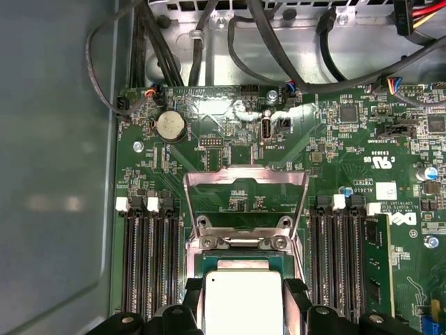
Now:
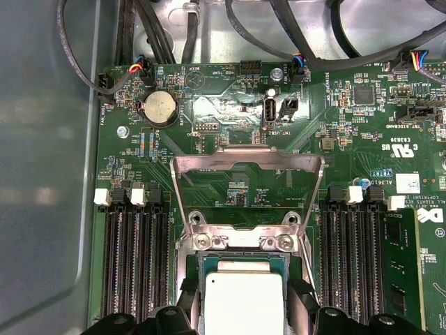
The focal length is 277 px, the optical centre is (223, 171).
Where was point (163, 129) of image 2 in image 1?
[173, 144]
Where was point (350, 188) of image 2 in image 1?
[335, 196]
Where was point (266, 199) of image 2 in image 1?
[263, 205]
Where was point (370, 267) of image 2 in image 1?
[353, 264]
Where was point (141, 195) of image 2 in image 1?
[156, 202]
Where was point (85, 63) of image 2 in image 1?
[104, 85]
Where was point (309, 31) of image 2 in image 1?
[301, 55]
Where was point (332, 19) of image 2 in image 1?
[321, 45]
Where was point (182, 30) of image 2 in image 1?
[189, 53]
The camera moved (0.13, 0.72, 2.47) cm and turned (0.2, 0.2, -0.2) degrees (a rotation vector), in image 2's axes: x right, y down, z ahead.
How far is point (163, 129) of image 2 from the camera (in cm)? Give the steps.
In image 1: (173, 144)
Lens distortion: small
Without the rotation = (173, 144) rotated by (-0.2, -0.2, 0.2) degrees = (172, 145)
Parallax in y = 145 - 129 = 16 px
Pixels from centre = 145 - 171 = -26 px
Depth = (focal length * move down - pixels from centre * move ahead) / parallax = (277 * 0.72 - (-26) * 2.47) / 16 = (199.44 - (-64.22)) / 16 = 263.66 / 16 = 16.5 cm
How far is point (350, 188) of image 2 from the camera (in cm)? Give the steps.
In image 1: (335, 196)
Lens distortion: small
Without the rotation = (335, 196) rotated by (-0.2, -0.2, 0.2) degrees = (334, 197)
Parallax in x = 334 - 350 = -16 px
Pixels from centre = 334 - 223 = 111 px
Depth = (focal length * move right - pixels from centre * move ahead) / parallax = (277 * 0.13 - 111 * 2.47) / (-16) = (36.01 - 274.17) / (-16) = -238.16 / (-16) = 14.9 cm
